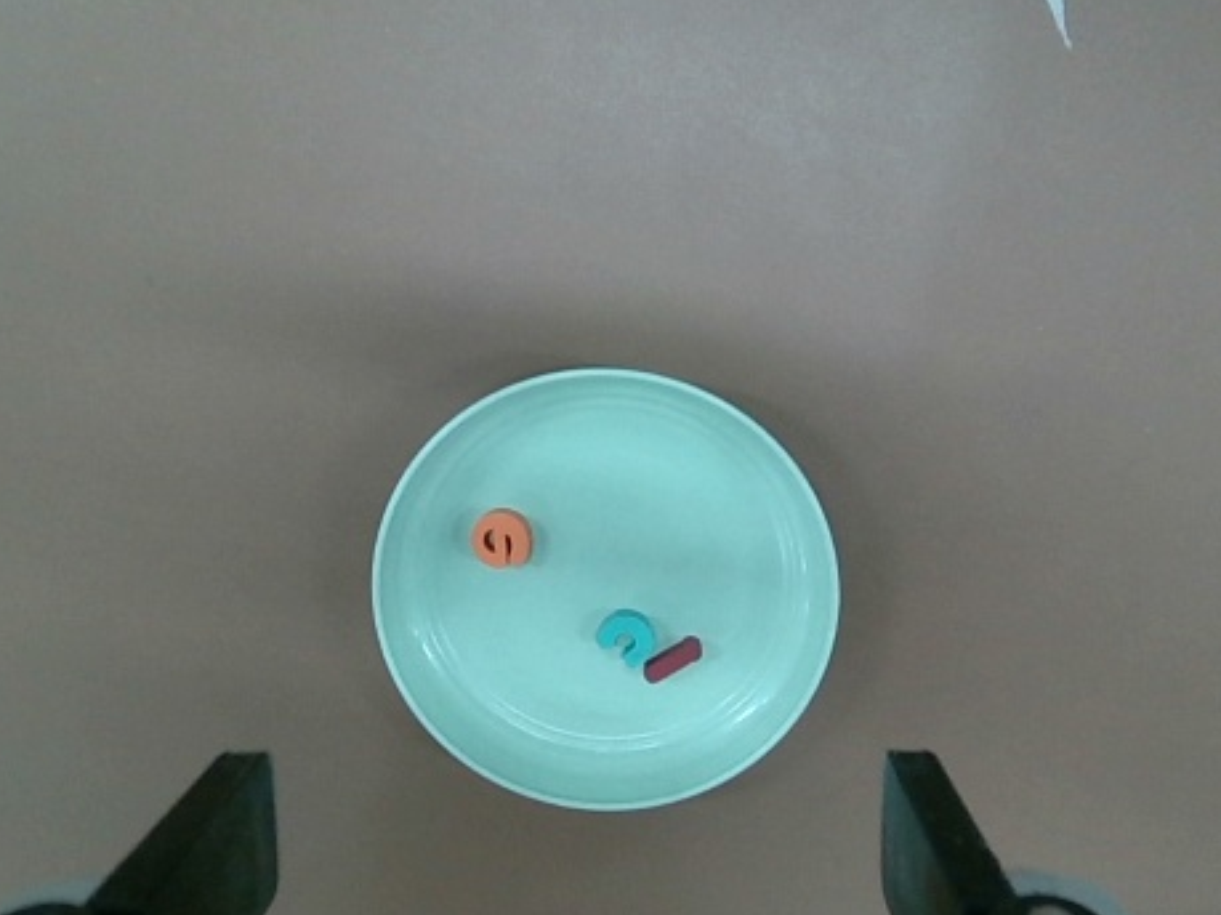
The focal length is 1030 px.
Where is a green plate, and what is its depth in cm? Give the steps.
Location: (666, 506)
Opposite edges: (373, 590), (836, 590)
Apparent span = 836 − 373 = 463 px
True span ≈ 19.6 cm
Depth = focal length × true span ÷ apparent span = 1030 × 19.6 ÷ 463 = 43.6 cm
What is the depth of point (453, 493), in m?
0.44
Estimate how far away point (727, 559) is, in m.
0.45
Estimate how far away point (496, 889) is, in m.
0.49
